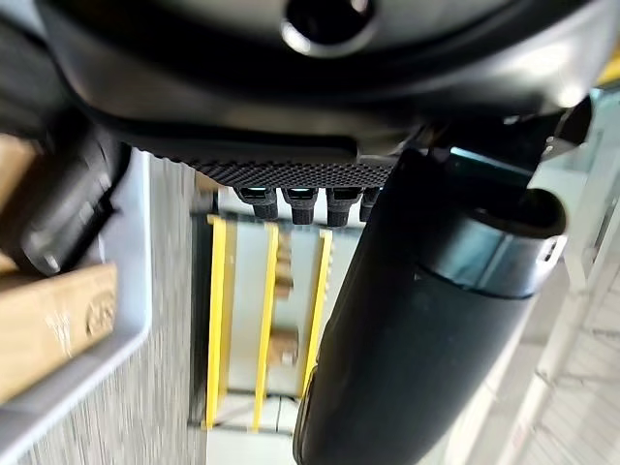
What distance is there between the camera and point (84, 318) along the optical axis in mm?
515

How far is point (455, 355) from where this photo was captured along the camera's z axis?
7.0 centimetres

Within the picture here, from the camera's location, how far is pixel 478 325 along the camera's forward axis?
6.6 centimetres

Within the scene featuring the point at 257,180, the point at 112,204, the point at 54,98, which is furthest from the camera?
the point at 112,204

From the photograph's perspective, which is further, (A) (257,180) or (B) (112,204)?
(B) (112,204)

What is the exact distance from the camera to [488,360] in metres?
0.071

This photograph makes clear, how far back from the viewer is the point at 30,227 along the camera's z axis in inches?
15.53

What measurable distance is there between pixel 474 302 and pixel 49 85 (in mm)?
568

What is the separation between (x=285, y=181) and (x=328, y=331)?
0.048m

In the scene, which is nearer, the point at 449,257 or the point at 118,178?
the point at 449,257

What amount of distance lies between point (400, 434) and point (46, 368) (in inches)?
23.04

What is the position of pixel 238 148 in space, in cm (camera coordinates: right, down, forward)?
(-1.8, -2.1, 6.2)

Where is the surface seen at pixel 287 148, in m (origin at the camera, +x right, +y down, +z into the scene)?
(-0.008, -0.020, 0.061)

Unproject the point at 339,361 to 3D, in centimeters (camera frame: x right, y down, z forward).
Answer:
(0.4, 3.3, 8.3)

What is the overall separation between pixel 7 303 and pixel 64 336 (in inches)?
5.00

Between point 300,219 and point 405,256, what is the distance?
0.105 m

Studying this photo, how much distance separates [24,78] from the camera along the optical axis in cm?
35.1

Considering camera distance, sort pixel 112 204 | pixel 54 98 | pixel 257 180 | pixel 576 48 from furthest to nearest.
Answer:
pixel 112 204, pixel 54 98, pixel 257 180, pixel 576 48

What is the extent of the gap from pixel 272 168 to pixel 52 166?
527 millimetres

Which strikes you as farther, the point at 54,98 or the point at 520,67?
the point at 54,98

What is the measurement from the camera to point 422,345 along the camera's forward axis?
70 mm

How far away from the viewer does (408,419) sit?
7.9cm

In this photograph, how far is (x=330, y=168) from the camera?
77mm
